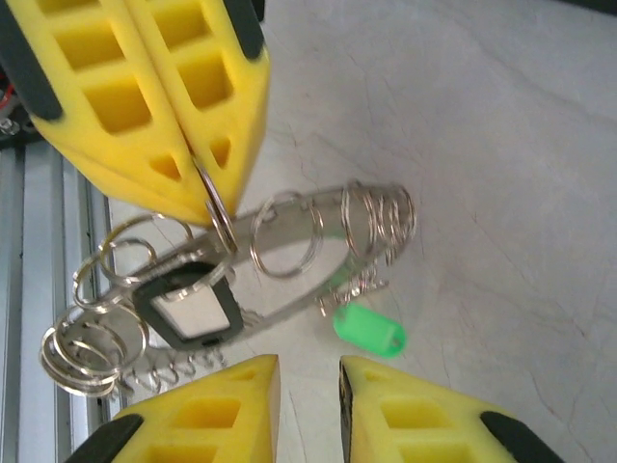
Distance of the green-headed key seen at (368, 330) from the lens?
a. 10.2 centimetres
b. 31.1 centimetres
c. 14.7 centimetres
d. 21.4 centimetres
d.
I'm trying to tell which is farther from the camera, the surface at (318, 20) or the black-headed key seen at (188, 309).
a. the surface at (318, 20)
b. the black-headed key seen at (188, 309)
a.
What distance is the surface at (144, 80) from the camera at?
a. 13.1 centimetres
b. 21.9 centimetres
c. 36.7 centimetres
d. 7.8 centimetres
d.
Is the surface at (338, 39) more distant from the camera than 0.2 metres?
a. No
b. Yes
b.
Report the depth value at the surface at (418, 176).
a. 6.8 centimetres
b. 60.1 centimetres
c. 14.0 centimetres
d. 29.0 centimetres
d.
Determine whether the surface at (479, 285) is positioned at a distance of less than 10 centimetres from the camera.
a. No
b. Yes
a.
